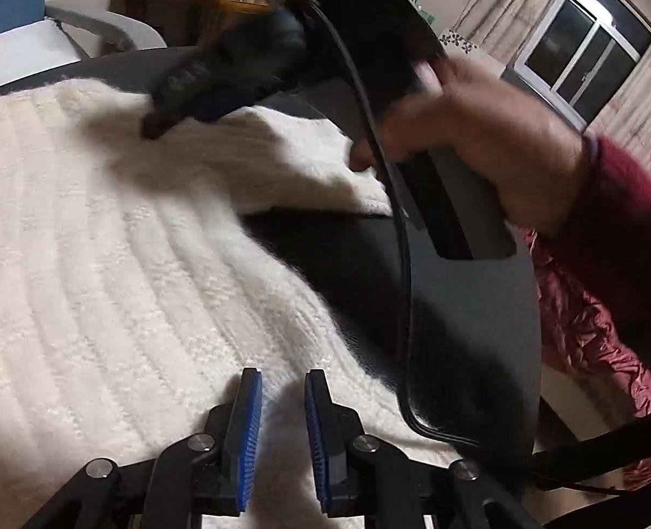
- does the dark round table located at (x=469, y=322) sit further than 40 cm away from the lens
(Y/N)
- N.
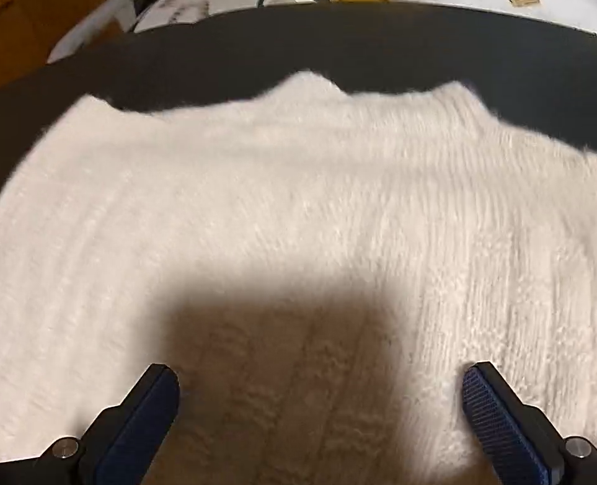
- does the fluffy white knit sweater located at (x=323, y=196) sit further than 20 cm away from the lens
(Y/N)
- N.
